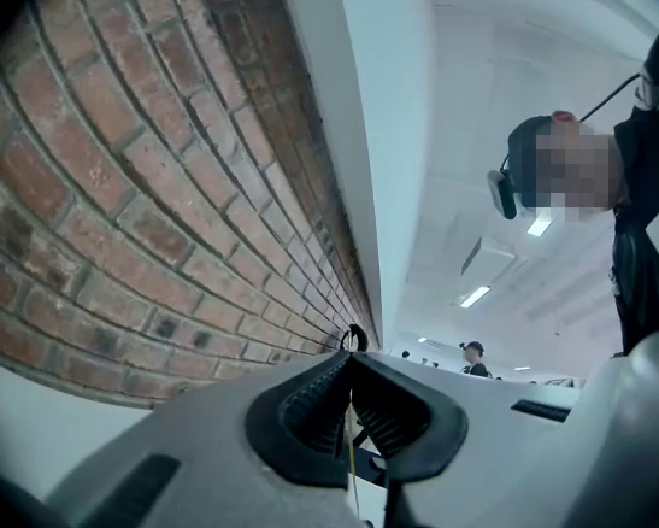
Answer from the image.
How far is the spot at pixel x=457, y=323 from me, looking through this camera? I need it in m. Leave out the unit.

4.43

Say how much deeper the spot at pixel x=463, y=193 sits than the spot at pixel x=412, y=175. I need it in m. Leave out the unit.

0.80

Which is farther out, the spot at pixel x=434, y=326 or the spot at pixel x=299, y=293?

spot at pixel x=434, y=326

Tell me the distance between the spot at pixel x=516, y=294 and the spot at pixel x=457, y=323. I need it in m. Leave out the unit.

2.06

